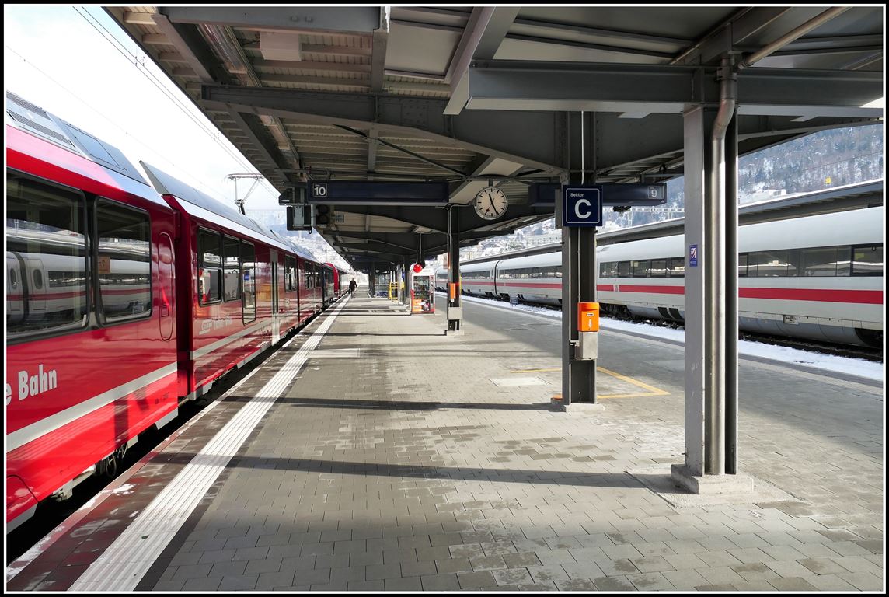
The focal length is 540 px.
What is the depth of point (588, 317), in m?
7.184
